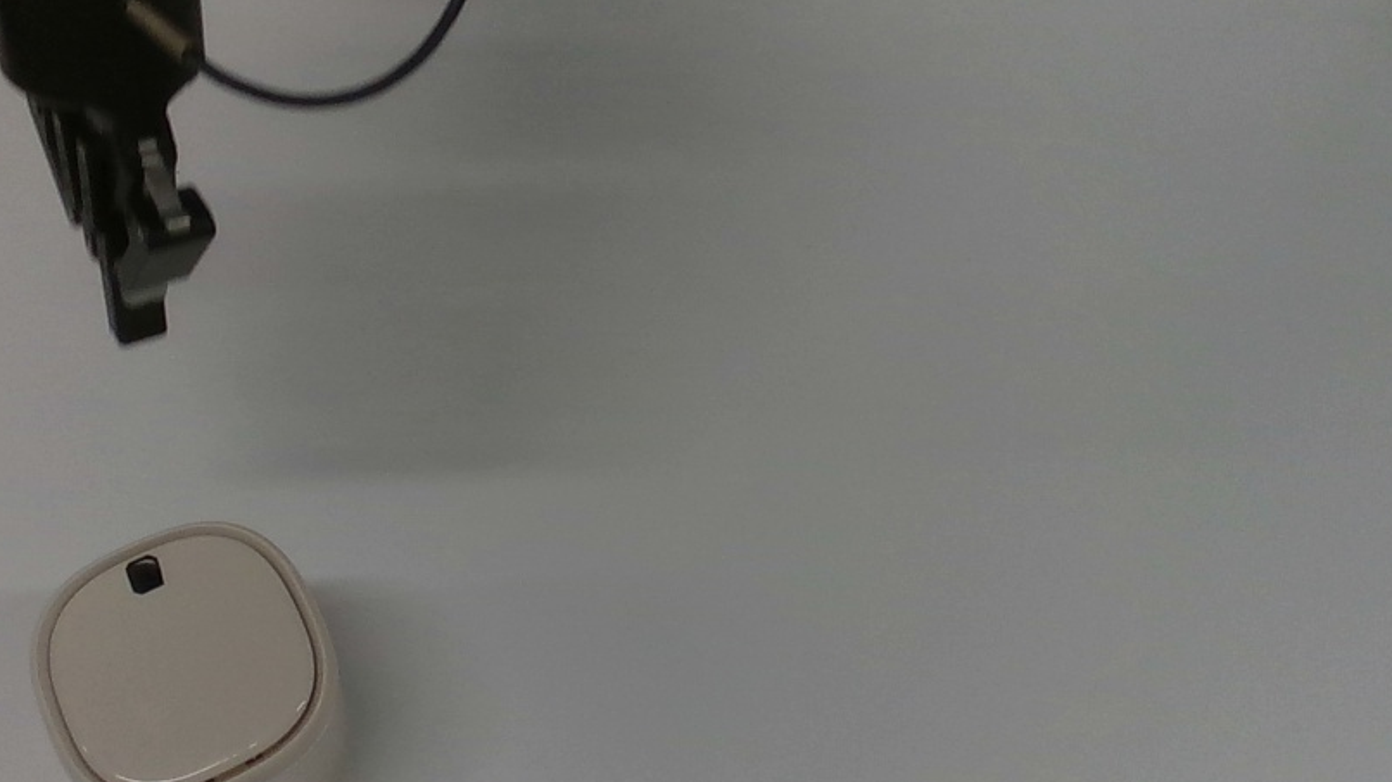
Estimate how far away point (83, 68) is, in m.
0.54
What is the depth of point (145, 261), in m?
0.57
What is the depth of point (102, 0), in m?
0.52
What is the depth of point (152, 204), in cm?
56.8
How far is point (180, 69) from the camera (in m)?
0.56
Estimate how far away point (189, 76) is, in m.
0.56
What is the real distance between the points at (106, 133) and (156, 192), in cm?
2.8
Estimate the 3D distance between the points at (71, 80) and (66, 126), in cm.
5.5
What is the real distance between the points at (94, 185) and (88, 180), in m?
0.003
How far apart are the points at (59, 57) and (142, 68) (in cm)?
2.8
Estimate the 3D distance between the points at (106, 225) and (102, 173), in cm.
2.5
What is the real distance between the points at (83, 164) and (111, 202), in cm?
2.0
